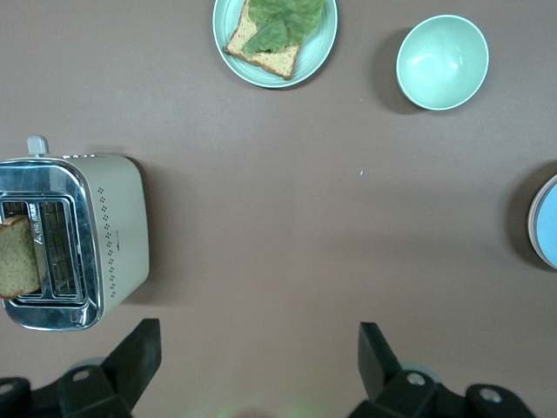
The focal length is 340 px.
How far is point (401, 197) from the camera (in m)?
0.595
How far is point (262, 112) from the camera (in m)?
0.581
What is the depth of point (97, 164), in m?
0.498
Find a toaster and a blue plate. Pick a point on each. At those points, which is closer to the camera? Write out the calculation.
Toaster: at (82, 202), depth ≈ 44.5 cm
Blue plate: at (318, 43), depth ≈ 54.4 cm
Depths: 44.5 < 54.4
Closer: toaster
